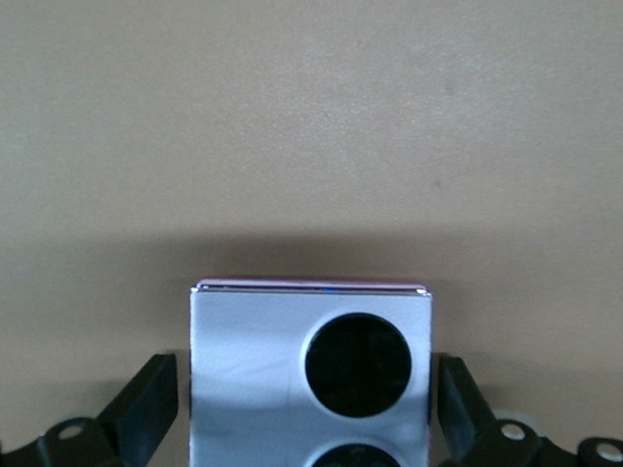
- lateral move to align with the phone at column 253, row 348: 0.015m left
